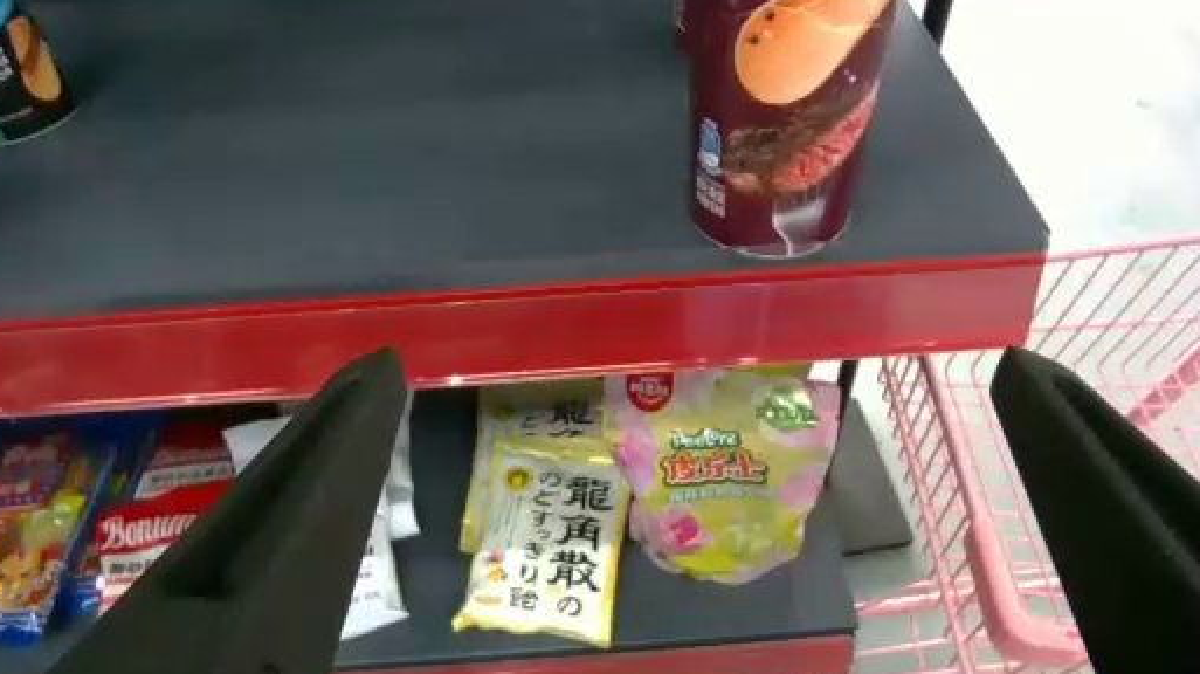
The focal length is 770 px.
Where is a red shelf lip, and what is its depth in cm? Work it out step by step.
Location: (770, 314)
Opposite edges: (463, 291), (469, 382)
Apparent size = √((469 - 463)² + (382 - 291)²) = 91 px
True size ≈ 3.8 cm
Distance = focal length · true size / apparent size = 770 · 3.8 / 91 = 32.2 cm
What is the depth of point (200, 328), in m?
0.30
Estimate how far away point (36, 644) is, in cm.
65.2
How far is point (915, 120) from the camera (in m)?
0.35
